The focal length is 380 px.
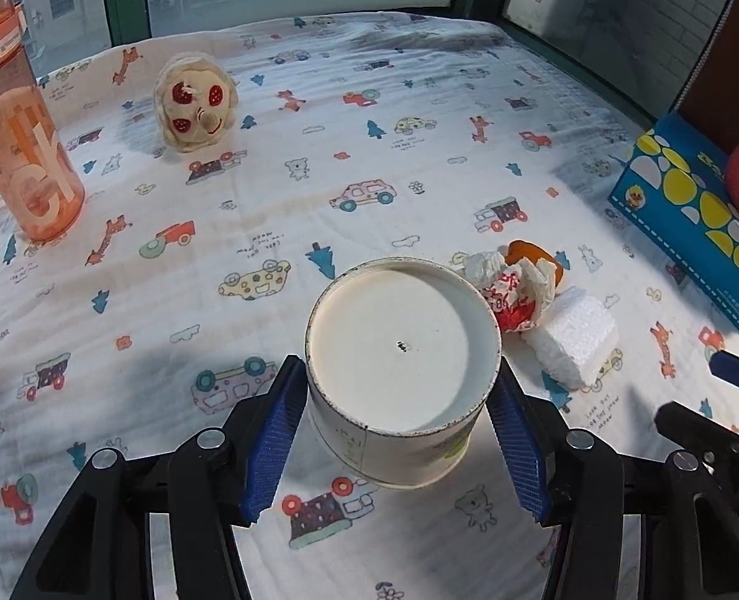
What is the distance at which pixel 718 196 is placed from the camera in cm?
22.8

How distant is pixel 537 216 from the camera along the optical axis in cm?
30.7

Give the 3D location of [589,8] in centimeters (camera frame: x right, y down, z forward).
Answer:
(56.8, -75.4, 65.8)

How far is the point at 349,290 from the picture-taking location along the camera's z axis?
114 millimetres

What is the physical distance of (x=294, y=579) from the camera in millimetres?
158

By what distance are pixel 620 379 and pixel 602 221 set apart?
0.165 metres

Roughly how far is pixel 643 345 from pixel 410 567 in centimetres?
23.4

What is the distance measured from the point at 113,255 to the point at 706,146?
596mm

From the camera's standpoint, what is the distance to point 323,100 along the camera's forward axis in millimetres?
370

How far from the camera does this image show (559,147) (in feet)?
1.214

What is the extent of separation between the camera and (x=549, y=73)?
0.493 m

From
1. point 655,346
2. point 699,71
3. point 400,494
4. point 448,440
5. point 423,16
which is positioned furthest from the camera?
point 423,16

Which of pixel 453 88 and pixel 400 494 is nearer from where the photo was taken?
pixel 400 494

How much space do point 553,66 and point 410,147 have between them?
42.8 cm

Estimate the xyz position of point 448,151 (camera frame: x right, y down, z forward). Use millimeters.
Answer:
(74, -142, 342)

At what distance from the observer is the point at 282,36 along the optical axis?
438 millimetres

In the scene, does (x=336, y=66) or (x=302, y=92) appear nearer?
(x=302, y=92)

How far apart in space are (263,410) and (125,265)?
21.9 centimetres

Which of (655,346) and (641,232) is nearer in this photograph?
(655,346)

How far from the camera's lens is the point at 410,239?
0.281 m

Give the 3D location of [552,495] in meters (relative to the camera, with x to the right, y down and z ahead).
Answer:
(0.038, 0.044, 0.069)

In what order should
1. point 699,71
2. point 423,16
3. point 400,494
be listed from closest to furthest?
point 400,494 → point 699,71 → point 423,16

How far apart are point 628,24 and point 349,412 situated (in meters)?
1.267
